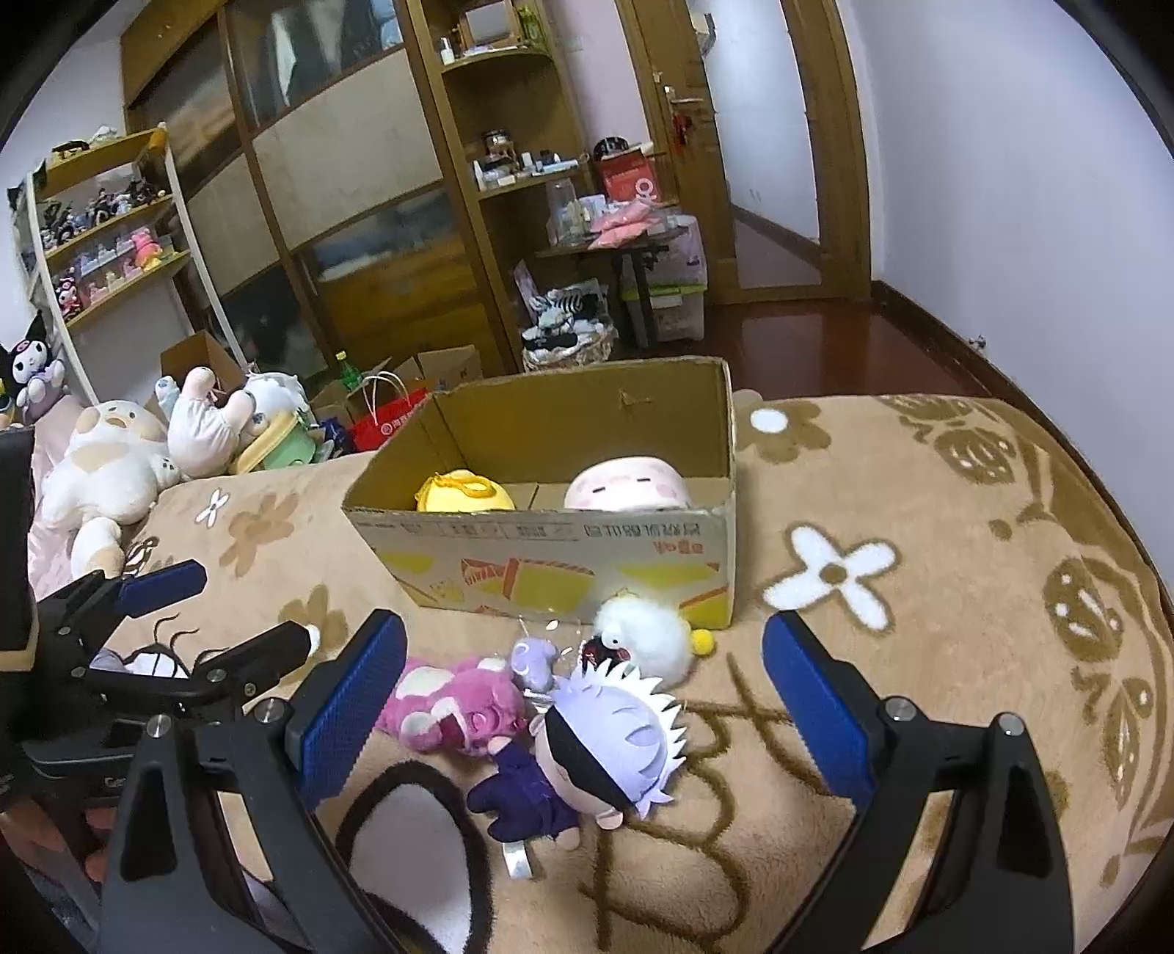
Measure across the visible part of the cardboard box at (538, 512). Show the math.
True size ≈ 18.0 cm
Edges: (537, 619), (541, 373)
Size in pixels = √((541 − 537)² + (619 − 373)²) = 246 px
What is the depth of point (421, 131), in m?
0.931
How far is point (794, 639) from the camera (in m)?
0.092
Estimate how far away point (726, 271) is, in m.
1.699
